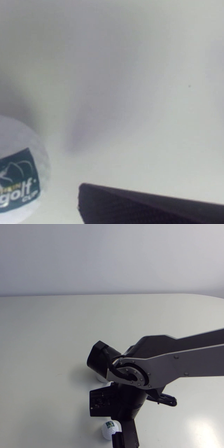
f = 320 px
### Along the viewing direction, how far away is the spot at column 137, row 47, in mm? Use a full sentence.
The camera's distance to the spot at column 137, row 47 comes out to 156 millimeters.

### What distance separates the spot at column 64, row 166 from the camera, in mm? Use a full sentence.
Looking through the camera, the spot at column 64, row 166 is about 143 millimeters away.

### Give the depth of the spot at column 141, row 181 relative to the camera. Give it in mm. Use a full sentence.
Seen from the camera, the spot at column 141, row 181 lies at a depth of 154 millimeters.

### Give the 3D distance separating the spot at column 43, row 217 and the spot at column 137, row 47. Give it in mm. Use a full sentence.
The 3D distance between the spot at column 43, row 217 and the spot at column 137, row 47 comes to 91 millimeters.

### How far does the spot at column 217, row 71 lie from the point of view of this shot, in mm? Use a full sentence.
The scene depth at the spot at column 217, row 71 is 170 millimeters.

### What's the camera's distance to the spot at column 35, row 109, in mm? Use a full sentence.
In this image, the depth of the spot at column 35, row 109 is roughly 140 millimeters.

